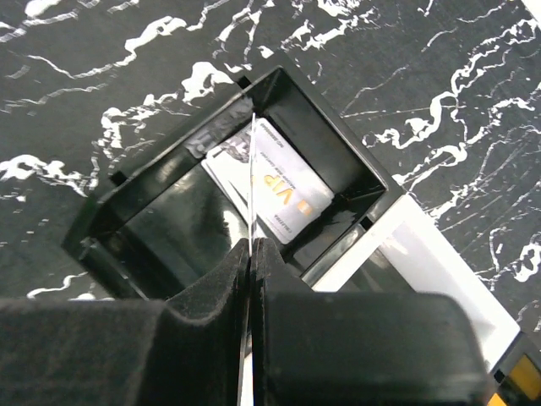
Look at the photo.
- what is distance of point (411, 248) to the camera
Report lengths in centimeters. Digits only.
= 23.6
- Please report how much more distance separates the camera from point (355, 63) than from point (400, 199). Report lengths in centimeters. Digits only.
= 9.4
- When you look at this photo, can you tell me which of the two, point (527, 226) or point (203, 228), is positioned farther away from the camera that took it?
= point (527, 226)
